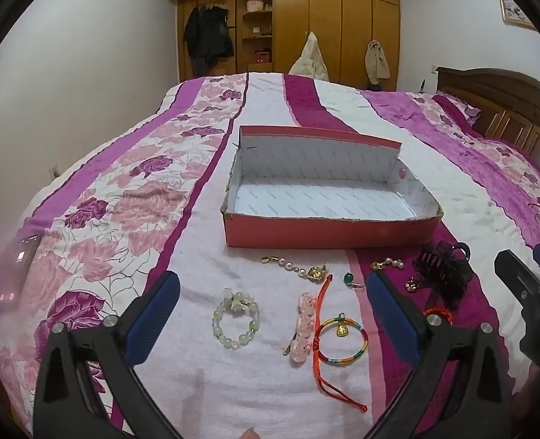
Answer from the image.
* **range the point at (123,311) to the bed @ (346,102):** 47 inches
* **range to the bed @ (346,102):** 38 inches
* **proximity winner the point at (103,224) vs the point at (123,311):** the point at (123,311)
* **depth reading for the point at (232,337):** 6 inches
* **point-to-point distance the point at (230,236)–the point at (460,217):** 15 inches
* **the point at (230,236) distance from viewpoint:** 9 inches
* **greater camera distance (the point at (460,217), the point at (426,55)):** the point at (426,55)
